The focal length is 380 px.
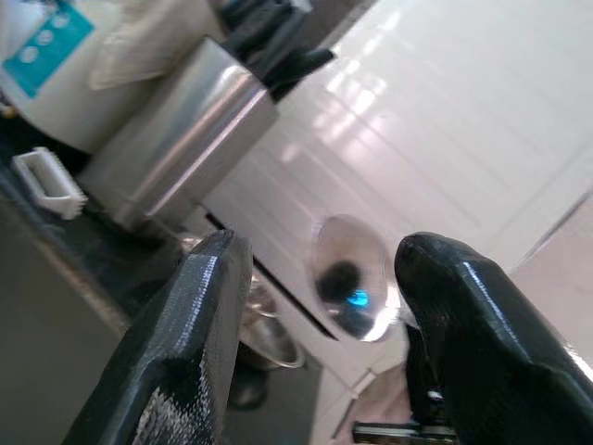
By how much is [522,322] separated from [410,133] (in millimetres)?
699

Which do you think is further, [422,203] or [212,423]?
[422,203]

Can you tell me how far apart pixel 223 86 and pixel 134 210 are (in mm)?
174

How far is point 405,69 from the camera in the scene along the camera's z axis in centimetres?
72.2

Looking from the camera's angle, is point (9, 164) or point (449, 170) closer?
point (9, 164)

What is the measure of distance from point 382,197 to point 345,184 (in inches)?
2.93

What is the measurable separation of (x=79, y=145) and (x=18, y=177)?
0.336ft

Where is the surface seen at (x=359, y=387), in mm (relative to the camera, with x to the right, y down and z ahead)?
(115, 304, 693)

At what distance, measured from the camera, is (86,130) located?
427 mm

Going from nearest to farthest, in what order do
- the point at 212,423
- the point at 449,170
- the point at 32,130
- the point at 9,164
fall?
the point at 212,423 → the point at 9,164 → the point at 32,130 → the point at 449,170

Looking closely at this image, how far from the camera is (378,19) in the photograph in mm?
742

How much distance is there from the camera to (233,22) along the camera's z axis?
0.482 m

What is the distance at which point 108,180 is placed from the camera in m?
0.414

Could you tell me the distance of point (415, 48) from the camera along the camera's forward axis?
2.376ft

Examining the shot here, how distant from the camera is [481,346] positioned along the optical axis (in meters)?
0.063

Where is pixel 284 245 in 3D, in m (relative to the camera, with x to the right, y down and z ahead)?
(-0.025, 0.037, 0.713)

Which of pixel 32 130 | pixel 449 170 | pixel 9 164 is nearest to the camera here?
pixel 9 164

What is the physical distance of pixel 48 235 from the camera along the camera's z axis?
0.316 m

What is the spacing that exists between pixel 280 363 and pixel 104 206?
0.858ft

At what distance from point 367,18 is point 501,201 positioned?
1.480ft

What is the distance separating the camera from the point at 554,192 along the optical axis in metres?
0.667

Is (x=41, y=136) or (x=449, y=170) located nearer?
(x=41, y=136)

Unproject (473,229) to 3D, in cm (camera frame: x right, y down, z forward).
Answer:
(32.3, 0.6, 67.5)
